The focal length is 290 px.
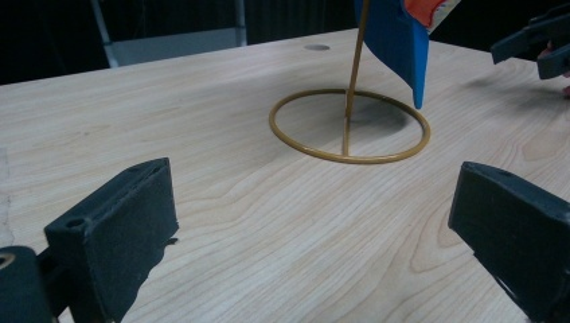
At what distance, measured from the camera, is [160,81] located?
15.43 inches

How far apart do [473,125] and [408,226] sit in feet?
0.60

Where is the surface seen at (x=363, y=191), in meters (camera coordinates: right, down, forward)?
(0.056, 0.021, 0.210)

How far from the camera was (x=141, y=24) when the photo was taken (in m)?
1.65

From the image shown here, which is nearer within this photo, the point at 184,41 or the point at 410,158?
the point at 410,158

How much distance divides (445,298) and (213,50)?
6.180 ft

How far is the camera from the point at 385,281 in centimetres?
15.1

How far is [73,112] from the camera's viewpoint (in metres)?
0.31

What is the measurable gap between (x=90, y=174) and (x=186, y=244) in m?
0.11

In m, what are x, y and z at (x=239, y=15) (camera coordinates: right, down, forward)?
(-0.266, -0.861, 1.710)

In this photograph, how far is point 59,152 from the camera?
248 mm

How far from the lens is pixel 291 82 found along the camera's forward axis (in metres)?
0.40

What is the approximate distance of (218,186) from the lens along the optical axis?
21.4 centimetres

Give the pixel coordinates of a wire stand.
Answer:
[350, 125]

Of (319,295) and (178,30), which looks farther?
(178,30)

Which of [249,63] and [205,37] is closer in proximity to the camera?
[249,63]

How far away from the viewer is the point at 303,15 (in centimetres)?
247.1
